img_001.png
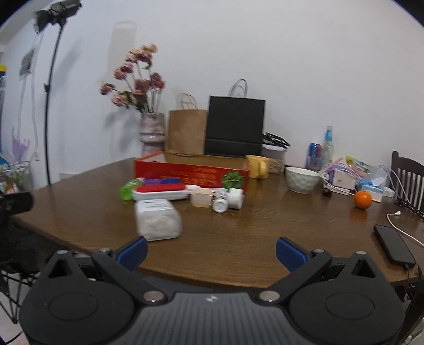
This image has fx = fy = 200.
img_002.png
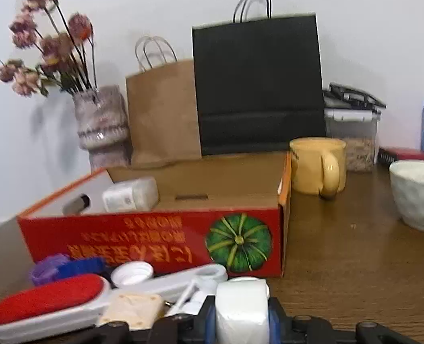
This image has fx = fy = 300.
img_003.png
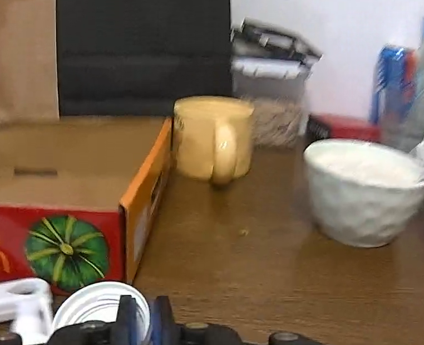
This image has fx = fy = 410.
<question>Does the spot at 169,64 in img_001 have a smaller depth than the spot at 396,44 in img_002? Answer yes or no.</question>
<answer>No.</answer>
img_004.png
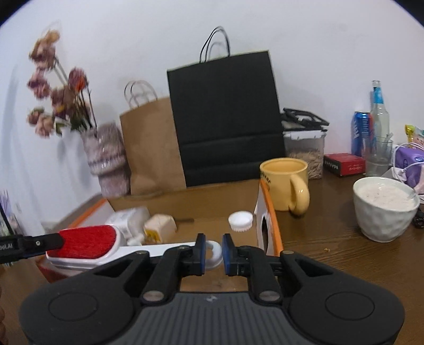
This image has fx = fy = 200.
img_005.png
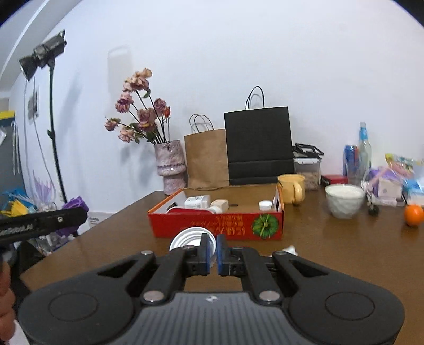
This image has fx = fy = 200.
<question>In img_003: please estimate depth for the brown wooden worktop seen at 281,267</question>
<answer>About 0.317 m.</answer>
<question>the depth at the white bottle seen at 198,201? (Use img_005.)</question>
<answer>About 0.619 m.</answer>
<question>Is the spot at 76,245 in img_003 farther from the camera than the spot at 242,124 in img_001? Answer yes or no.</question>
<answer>No.</answer>
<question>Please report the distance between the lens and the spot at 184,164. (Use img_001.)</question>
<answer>About 0.531 m.</answer>
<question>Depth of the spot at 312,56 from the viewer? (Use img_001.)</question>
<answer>About 0.724 m.</answer>
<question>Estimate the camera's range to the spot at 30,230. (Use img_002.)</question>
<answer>About 0.322 m.</answer>
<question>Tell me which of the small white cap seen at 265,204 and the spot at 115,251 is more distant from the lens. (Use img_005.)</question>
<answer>The small white cap seen at 265,204.</answer>
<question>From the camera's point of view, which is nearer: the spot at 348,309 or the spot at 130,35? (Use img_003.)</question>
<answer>The spot at 348,309.</answer>
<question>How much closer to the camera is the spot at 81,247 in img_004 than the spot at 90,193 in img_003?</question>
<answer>0.257 m.</answer>
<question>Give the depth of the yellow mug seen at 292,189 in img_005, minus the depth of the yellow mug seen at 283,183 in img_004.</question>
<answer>0.259 m.</answer>
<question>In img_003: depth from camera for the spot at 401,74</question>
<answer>About 0.599 m.</answer>
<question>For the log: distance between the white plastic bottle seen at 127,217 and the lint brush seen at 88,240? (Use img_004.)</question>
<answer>About 0.165 m.</answer>
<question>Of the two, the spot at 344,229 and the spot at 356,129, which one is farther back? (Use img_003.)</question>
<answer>The spot at 356,129.</answer>
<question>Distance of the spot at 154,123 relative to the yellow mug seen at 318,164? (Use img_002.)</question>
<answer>About 0.416 m.</answer>
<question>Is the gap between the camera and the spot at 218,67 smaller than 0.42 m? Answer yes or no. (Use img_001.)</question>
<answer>No.</answer>
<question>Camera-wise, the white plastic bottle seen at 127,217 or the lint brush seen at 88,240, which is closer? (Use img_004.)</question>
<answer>The lint brush.</answer>
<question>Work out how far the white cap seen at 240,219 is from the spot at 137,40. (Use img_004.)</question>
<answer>About 0.623 m.</answer>
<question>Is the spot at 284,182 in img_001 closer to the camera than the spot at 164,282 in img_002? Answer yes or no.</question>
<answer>No.</answer>
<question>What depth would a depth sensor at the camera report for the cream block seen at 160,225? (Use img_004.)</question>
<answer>About 0.320 m.</answer>
